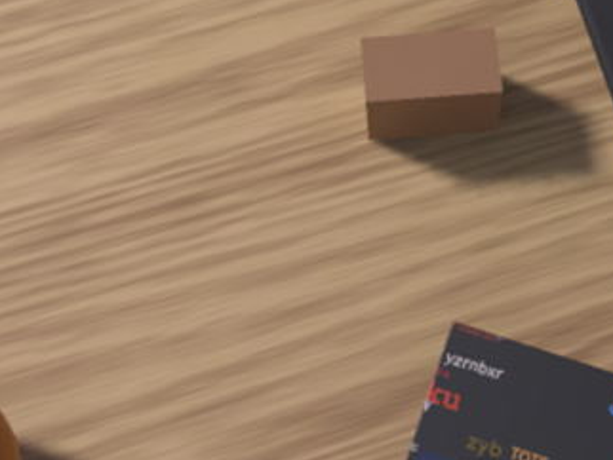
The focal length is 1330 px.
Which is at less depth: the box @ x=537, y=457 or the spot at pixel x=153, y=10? The box @ x=537, y=457 is in front.
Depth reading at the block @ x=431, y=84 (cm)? Roughly 51.6 centimeters.
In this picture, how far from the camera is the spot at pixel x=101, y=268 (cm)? Somewhere near 53.9 centimeters.
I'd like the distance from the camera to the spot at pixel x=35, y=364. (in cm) That's 52.7 centimeters.
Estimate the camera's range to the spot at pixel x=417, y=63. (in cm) I'd say 52.0 centimeters.
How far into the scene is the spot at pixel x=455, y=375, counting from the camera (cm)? Its depth is about 48.5 centimeters.
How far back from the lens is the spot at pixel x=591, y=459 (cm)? Around 47.0 centimeters.
